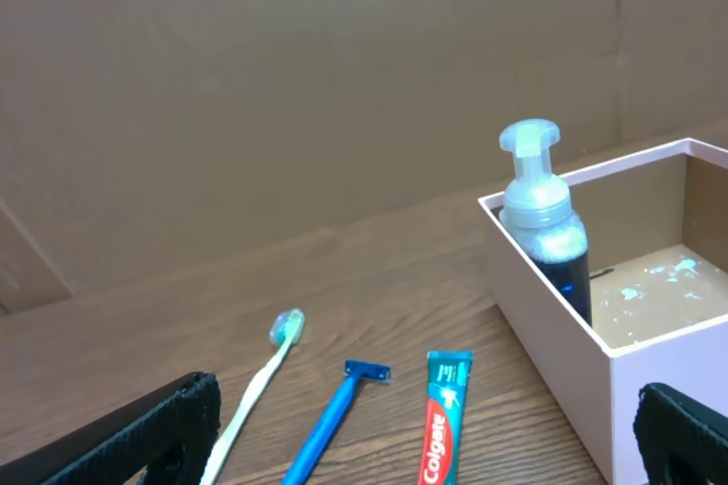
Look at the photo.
Measured sideways from the fingers, the position of the box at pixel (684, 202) is 0.23 meters to the right.
Of the teal toothpaste tube and the toothbrush at pixel (285, 332), the fingers are closer to the teal toothpaste tube.
The bottle lies roughly 0.20 meters from the fingertips.
The box has a depth from the camera of 0.38 meters.
